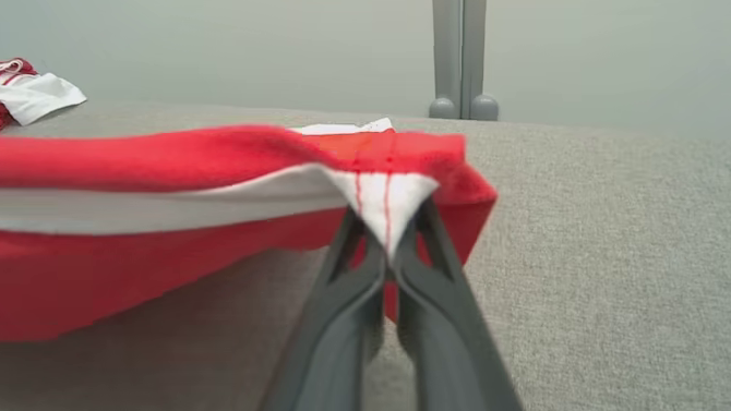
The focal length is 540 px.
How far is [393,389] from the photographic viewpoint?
0.722 ft

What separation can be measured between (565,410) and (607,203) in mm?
153

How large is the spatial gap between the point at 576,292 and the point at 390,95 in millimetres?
556

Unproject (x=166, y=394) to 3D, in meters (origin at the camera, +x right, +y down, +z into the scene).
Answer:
(-0.086, 0.081, 0.234)

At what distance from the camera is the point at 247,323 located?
261 millimetres

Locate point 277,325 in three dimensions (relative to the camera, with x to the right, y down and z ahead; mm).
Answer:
(-41, 57, 257)

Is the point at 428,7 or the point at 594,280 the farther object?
the point at 428,7

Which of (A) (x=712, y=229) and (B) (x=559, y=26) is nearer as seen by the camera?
(A) (x=712, y=229)

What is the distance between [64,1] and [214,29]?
0.818 ft

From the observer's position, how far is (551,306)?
254mm

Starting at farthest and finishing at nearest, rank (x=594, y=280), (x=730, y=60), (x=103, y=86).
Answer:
(x=103, y=86), (x=730, y=60), (x=594, y=280)

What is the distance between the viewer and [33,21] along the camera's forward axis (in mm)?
857

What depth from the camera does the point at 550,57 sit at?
0.69m

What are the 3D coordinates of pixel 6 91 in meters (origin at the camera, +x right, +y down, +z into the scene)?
(-0.318, -0.102, 0.476)

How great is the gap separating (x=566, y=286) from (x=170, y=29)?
73.1 centimetres

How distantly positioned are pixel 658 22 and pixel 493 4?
0.20 metres

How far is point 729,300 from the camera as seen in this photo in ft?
0.83

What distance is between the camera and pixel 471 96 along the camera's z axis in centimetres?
74.4

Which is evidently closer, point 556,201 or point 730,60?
point 556,201

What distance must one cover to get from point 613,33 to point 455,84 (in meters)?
0.21

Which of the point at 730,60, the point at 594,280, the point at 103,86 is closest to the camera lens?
the point at 594,280

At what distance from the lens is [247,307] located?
27.0 cm

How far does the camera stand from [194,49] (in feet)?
2.67
